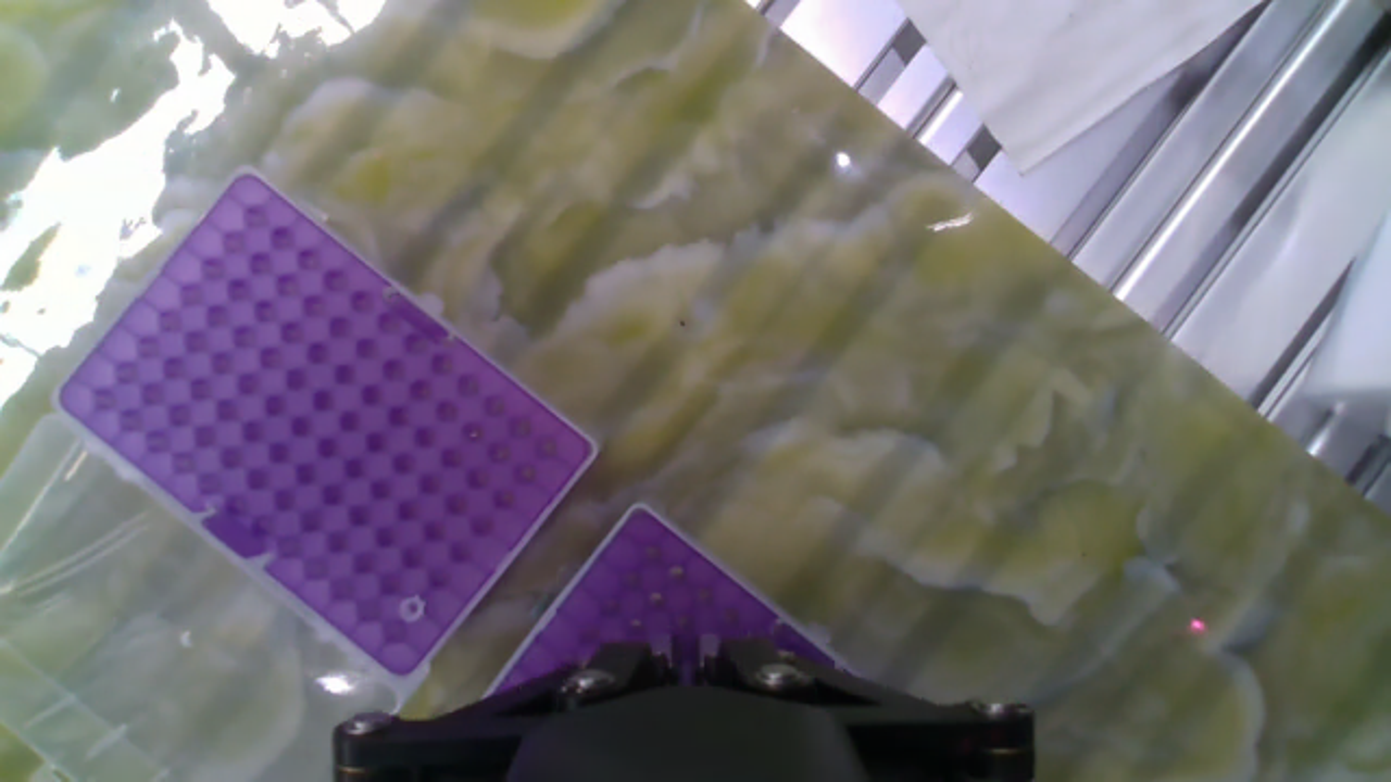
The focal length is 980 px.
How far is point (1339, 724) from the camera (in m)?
0.309
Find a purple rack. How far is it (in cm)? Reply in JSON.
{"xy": [327, 431], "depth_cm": 26.0}
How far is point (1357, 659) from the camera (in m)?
0.310
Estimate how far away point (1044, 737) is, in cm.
30.6
